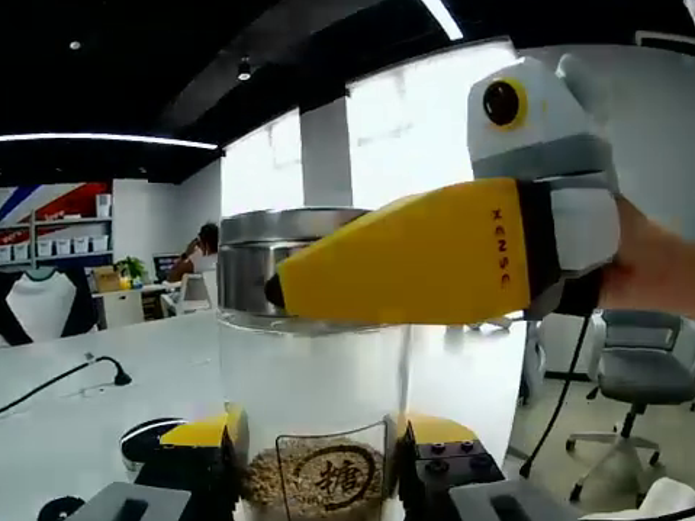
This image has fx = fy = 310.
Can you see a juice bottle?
no

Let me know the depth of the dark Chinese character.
0.069 m

